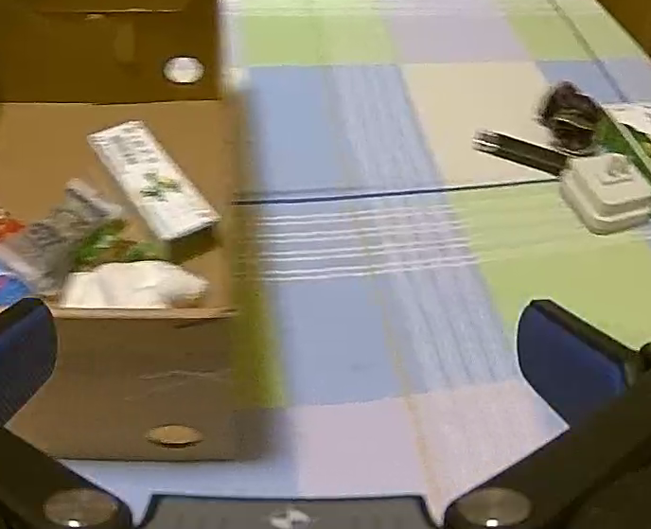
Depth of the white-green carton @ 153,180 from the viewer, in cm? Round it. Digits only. 47
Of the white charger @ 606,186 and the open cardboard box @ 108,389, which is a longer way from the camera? white charger
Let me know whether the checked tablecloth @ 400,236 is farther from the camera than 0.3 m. Yes.
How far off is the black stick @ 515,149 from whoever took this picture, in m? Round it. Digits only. 0.56
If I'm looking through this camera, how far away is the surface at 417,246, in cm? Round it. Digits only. 50
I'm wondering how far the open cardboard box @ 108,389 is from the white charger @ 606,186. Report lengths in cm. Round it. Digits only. 39
